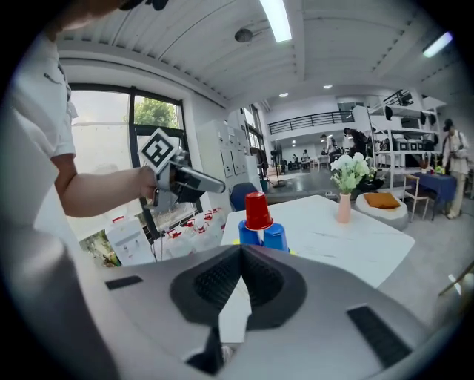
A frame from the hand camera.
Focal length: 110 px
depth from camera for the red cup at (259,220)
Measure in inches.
The camera is 10.0 in from the red cup at (259,220).

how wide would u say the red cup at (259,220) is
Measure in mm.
It's about 53 mm across.

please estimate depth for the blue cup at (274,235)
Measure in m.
Depth: 0.231 m.

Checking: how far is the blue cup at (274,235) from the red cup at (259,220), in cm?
Roughly 4.9 cm in a straight line.

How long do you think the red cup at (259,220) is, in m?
About 0.087 m.

